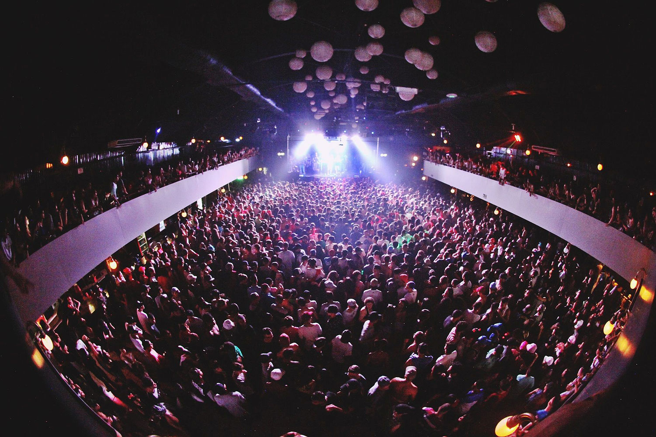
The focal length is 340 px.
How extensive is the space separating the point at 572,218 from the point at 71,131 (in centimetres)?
1093

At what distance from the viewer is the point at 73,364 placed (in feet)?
13.4

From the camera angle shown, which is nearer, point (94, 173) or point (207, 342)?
point (207, 342)

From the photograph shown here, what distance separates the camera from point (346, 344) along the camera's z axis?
4.93 m

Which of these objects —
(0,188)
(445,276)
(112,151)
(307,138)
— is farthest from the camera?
(307,138)

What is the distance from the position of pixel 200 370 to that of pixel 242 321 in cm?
107

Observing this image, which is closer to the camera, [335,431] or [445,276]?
[335,431]

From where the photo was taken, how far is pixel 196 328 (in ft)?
17.8

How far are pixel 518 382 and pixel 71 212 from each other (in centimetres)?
717

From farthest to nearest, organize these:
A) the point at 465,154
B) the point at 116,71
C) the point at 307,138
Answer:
the point at 307,138, the point at 465,154, the point at 116,71

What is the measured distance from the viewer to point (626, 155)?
24.3 feet

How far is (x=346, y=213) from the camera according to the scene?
11.9 metres

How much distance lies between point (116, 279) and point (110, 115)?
138 inches

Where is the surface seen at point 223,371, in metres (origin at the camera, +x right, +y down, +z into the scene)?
(-1.35, 1.98, 4.40)

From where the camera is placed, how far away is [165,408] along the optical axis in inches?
158

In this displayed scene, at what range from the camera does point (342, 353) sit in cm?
500

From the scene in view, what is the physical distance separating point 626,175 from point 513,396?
5984 mm

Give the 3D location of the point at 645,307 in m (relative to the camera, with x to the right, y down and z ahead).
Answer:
(1.43, 0.40, 1.52)

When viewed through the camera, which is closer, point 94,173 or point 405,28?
point 405,28

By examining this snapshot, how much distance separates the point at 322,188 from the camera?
19422 millimetres

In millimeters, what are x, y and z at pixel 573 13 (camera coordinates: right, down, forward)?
(3019, -2519, 4176)

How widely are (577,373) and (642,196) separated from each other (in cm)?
469

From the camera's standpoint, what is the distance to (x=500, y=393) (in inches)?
169
